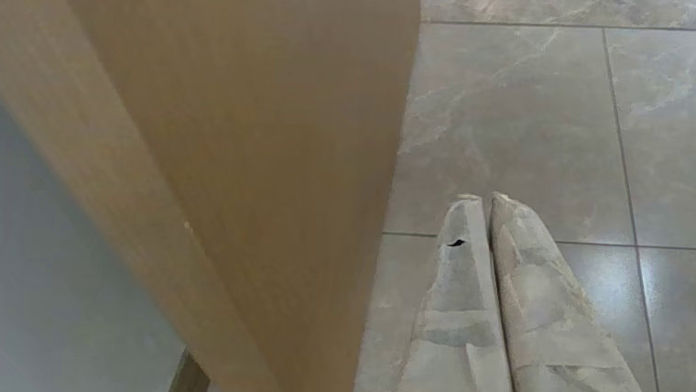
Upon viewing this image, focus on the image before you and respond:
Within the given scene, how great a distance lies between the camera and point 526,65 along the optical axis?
121.4cm

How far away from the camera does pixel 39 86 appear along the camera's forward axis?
0.282 meters

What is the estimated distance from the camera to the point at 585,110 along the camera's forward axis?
1.100 meters

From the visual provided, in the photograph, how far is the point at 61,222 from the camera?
569 mm

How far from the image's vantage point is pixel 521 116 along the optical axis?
3.640ft

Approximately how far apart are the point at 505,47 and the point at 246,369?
1003 millimetres

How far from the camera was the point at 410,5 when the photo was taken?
1182mm

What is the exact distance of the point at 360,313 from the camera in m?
0.803

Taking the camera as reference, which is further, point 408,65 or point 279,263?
point 408,65

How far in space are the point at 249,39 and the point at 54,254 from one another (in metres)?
0.286

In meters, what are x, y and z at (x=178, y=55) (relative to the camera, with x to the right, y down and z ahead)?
(-0.085, -0.071, 0.328)

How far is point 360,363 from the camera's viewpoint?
806 mm

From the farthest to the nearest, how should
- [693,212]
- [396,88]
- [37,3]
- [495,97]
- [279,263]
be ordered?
[495,97] → [396,88] → [693,212] → [279,263] → [37,3]

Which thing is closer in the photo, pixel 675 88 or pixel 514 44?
pixel 675 88

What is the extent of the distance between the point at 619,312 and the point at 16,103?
30.13 inches

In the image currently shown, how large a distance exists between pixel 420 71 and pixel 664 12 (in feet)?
1.921

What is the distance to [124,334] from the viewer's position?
665 mm

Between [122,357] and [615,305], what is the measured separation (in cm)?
64.0

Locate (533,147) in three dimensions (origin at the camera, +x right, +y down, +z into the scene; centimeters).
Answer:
(33.2, -8.6, 104.8)

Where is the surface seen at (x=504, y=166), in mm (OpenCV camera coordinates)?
(273, -52, 1028)

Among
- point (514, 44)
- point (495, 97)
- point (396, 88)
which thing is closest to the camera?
point (396, 88)

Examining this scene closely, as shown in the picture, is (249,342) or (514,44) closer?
(249,342)

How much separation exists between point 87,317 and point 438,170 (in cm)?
61.6
